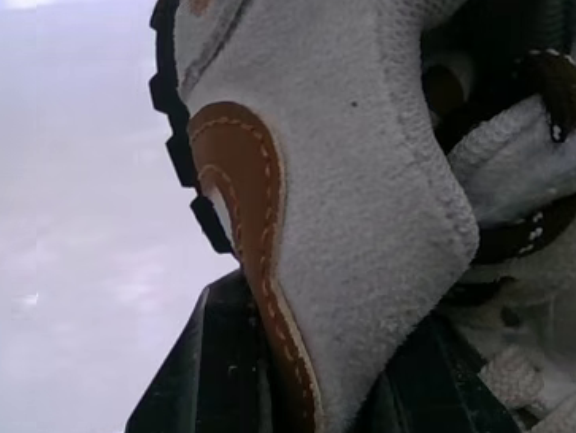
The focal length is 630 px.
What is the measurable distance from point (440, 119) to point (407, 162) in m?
0.019

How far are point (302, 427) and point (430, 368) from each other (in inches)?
0.60

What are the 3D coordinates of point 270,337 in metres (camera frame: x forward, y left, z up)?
(0.067, 0.002, -0.013)

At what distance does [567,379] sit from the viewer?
0.090 metres

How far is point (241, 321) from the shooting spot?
0.071 metres

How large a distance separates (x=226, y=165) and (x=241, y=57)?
0.55 inches

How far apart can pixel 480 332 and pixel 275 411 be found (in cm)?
3.2

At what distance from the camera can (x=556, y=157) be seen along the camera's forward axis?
0.067 metres

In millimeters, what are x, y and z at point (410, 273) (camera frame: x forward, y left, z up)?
(62, -12, -6)

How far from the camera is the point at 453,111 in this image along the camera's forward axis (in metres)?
0.077

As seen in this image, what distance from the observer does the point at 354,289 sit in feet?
0.204

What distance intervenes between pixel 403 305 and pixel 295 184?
0.016 m

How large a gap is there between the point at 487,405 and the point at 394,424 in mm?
11

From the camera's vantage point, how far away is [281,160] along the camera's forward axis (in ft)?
0.221

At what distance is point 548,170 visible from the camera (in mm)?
68

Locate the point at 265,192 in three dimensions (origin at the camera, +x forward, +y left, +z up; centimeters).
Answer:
(6.8, 0.2, 0.3)

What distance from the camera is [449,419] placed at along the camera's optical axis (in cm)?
6.2

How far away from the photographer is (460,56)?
7.7 cm
